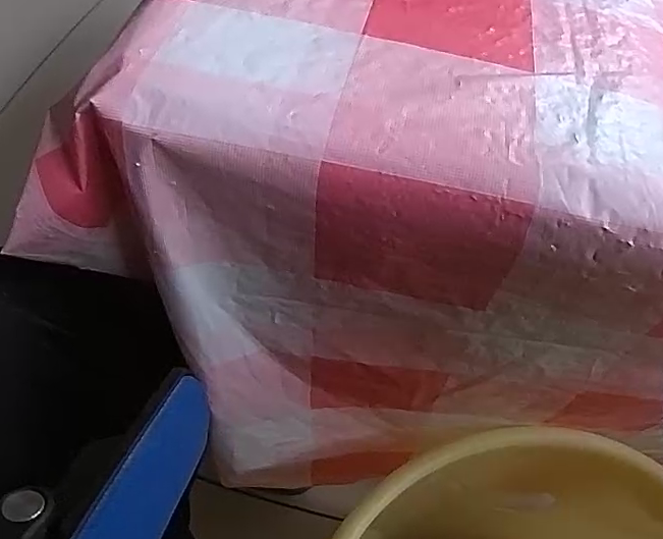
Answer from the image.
between pixel (x=477, y=39) and pixel (x=511, y=516) which is further from camera
pixel (x=511, y=516)
Estimate the camera's range to pixel (x=54, y=164). Answer in cm.
18.5cm
How far away does pixel (x=430, y=121) sit from the point where this was shot in cm?
16.6cm
Estimate the distance that separates pixel (x=573, y=36) and pixel (x=477, y=39). Answer in cm.
4.0cm
Guess how far pixel (x=477, y=193) is from the lens. Answer in cm.
15.7cm
Along the viewing direction, how far away is pixel (x=156, y=203) in cm?
17.8cm
need distance pixel (x=477, y=193) to pixel (x=511, y=516)
Answer in cm.
32.0cm
